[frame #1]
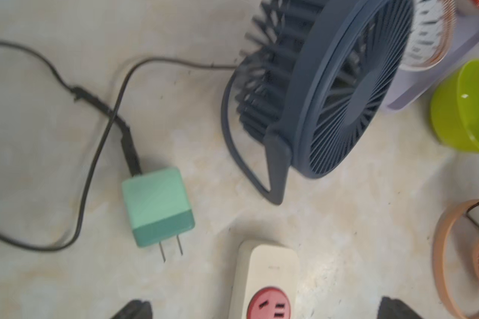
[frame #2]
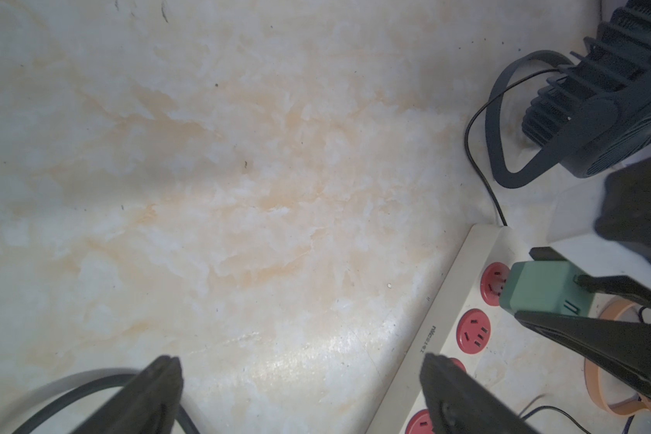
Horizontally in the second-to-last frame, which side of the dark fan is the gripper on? left
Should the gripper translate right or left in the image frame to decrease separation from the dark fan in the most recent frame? right
